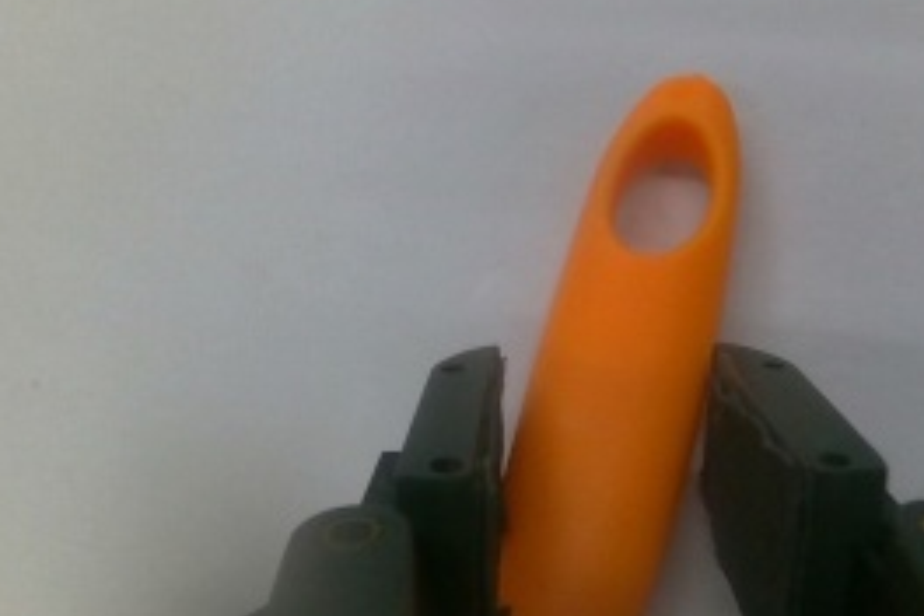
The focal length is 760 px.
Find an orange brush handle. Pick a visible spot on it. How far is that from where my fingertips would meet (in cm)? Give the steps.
Where the fingertips would meet: at (597, 421), depth ≈ 11.2 cm
Orange brush handle: at (607, 425), depth ≈ 8.9 cm
Ahead = object depth - fingertip depth = 8.9 - 11.2 = -2.3 cm
Right of the fingertips ≈ -0.1 cm
Down from the fingertips ≈ -0.1 cm
Distance = √(ahead² + right² + down²) = √((-2.3)² + (-0.1)² + (-0.1)²) = 2.3 cm
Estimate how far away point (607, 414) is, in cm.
8.9
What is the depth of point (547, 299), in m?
0.122
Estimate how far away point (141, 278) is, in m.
0.137
